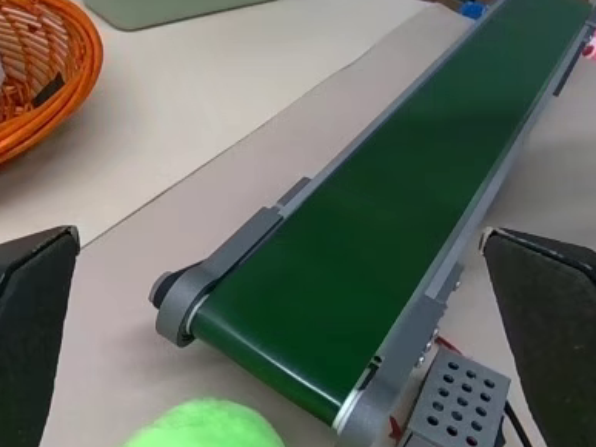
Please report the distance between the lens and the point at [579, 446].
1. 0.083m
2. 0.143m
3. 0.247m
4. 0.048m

1. 0.083m

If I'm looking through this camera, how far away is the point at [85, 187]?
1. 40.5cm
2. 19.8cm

1. 40.5cm

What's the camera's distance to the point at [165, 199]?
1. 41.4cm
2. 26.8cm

1. 41.4cm

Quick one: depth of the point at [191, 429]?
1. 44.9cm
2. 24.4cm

2. 24.4cm

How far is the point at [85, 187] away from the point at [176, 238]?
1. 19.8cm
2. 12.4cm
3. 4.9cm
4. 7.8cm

4. 7.8cm

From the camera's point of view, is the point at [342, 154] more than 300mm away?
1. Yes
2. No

1. Yes

